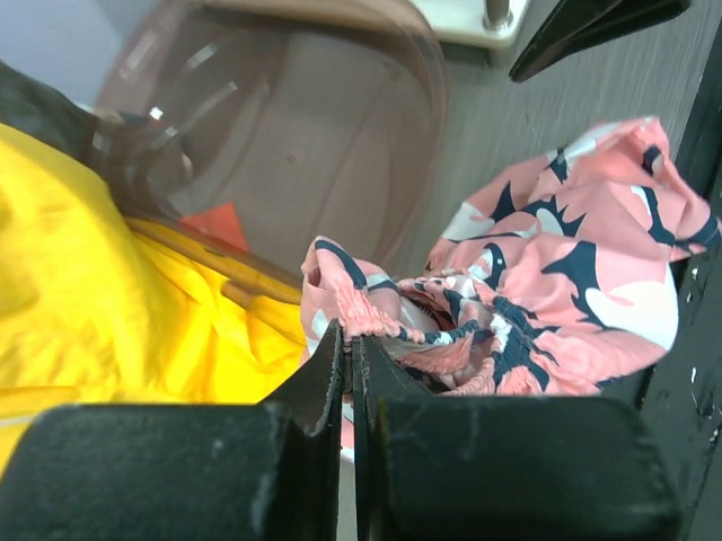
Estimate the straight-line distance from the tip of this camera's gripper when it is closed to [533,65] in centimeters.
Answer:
17.3

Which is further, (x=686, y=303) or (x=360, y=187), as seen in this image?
(x=360, y=187)

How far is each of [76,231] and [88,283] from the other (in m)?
0.050

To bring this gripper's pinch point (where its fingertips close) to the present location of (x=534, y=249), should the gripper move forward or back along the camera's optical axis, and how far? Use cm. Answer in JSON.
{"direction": "forward", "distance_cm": 16.5}

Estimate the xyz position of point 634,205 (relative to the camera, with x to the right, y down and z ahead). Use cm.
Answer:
(21.8, -5.4, 35.0)

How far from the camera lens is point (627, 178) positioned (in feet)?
1.249

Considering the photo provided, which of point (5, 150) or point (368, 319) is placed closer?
point (368, 319)

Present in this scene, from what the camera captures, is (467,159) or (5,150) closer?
(5,150)

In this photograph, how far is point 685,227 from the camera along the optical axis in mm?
391

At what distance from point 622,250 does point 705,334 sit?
167 millimetres

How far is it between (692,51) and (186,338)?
23.84 inches

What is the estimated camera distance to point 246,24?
0.578 meters

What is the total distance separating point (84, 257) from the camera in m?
0.362

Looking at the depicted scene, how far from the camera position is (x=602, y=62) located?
0.468 m

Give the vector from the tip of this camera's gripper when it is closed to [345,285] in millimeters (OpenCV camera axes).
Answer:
(-2, -14, 1)

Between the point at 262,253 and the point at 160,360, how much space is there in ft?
0.567

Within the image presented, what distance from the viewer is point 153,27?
53.7cm

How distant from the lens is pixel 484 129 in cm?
49.6

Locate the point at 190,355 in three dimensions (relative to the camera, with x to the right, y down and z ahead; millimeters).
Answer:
(-188, 91, 483)

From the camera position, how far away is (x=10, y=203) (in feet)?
1.041

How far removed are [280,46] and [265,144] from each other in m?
0.133

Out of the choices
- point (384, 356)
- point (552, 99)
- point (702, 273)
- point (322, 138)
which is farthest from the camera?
point (322, 138)

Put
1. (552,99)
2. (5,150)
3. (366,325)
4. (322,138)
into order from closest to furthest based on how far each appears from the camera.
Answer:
1. (366,325)
2. (5,150)
3. (552,99)
4. (322,138)

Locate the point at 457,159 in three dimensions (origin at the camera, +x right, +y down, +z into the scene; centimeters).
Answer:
(10.8, -12.8, 50.0)

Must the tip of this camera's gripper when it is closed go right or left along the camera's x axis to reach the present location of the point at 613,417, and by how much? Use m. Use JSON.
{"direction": "right", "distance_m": 0.023}

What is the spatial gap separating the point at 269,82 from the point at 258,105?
0.033 m

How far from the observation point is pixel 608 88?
46.2cm
